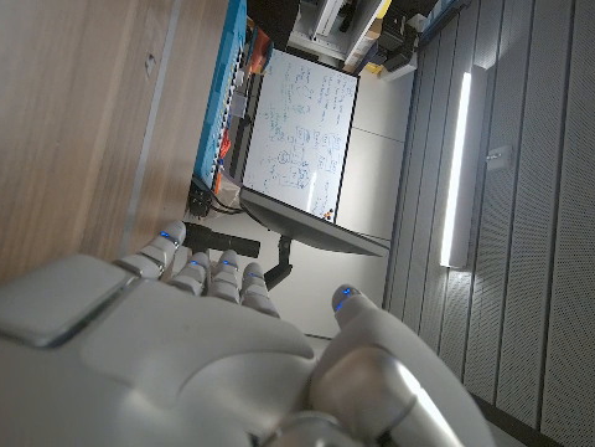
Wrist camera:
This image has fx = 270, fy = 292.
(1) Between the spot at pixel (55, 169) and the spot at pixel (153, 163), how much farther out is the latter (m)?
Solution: about 0.144m
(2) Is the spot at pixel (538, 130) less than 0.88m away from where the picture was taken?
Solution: no
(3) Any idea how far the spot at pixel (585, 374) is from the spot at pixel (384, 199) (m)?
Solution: about 1.612m
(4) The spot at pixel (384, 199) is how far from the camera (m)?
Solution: about 2.535m
